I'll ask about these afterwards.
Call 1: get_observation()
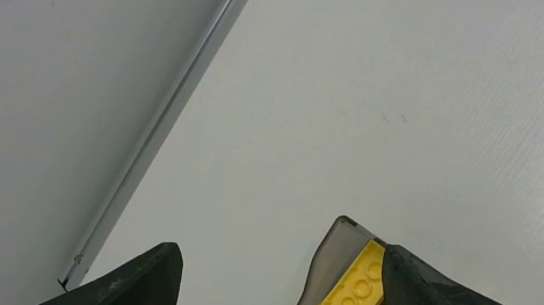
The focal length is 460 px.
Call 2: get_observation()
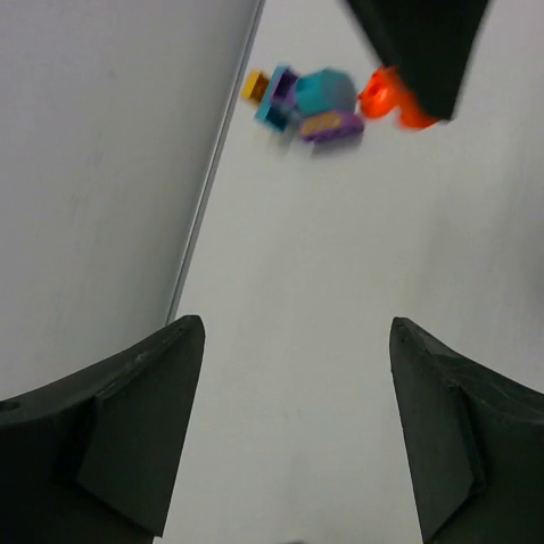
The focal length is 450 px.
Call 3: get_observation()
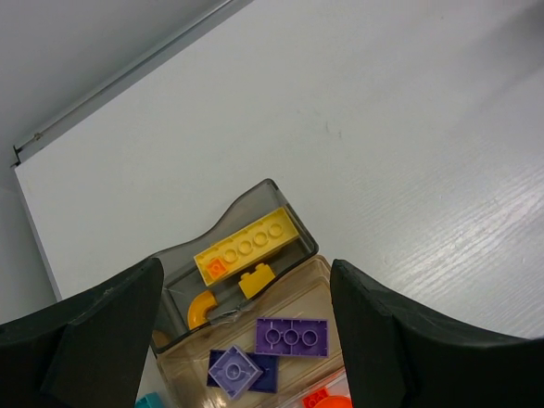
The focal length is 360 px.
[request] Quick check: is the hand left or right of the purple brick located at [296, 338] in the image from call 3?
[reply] left
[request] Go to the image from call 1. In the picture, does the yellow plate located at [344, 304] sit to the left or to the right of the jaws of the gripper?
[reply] right
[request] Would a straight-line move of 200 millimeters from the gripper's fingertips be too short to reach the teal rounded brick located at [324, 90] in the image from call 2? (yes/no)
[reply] yes
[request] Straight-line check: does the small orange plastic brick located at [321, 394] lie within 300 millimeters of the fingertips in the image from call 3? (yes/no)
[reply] yes
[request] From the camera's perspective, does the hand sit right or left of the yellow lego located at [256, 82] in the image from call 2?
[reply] right
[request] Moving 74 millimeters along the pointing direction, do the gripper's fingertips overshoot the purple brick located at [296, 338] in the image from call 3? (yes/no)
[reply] yes
